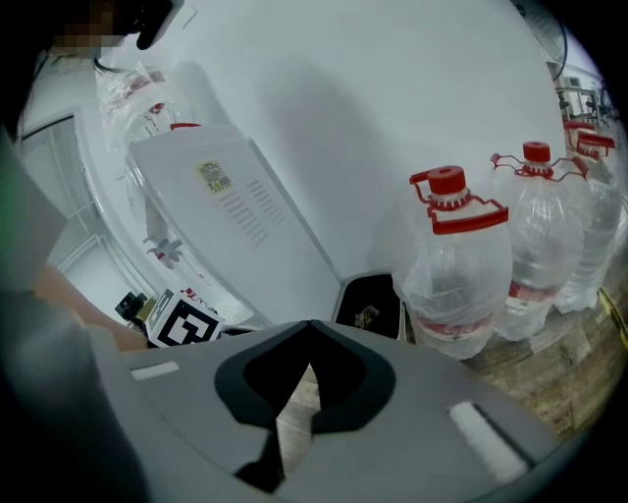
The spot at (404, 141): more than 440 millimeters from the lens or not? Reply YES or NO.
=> NO
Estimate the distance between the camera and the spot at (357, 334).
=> Approximately 82 millimeters.
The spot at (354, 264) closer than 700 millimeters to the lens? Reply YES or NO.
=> YES
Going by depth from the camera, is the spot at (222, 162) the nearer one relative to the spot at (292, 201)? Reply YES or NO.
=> YES
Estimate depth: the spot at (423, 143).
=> I'd say 250 millimeters.
